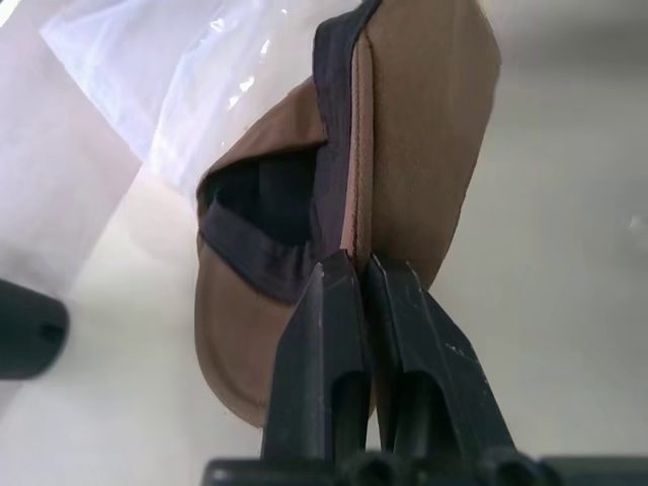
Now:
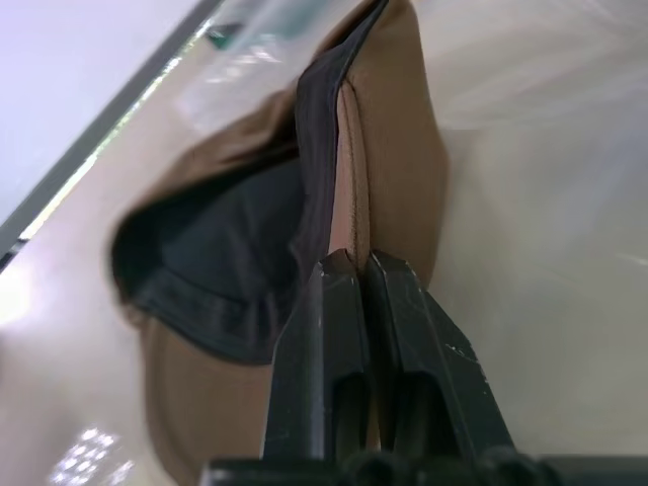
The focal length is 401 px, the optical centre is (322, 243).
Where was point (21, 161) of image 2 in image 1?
out of view
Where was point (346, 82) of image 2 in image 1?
moved
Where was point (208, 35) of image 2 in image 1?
out of view
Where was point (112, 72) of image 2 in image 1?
out of view
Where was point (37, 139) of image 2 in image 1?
out of view
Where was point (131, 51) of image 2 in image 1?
out of view
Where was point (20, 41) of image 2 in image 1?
out of view
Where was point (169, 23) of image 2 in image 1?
out of view
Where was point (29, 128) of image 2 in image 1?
out of view
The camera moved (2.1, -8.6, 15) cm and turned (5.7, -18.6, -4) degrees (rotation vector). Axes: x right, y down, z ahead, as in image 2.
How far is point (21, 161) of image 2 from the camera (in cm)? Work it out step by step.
Same point in image 1: out of view, so can't triangulate
Estimated depth ~ 61.4 cm
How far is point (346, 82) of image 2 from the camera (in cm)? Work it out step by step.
Same point in image 1: it moved, so can't triangulate
Estimated depth ~ 10.1 cm
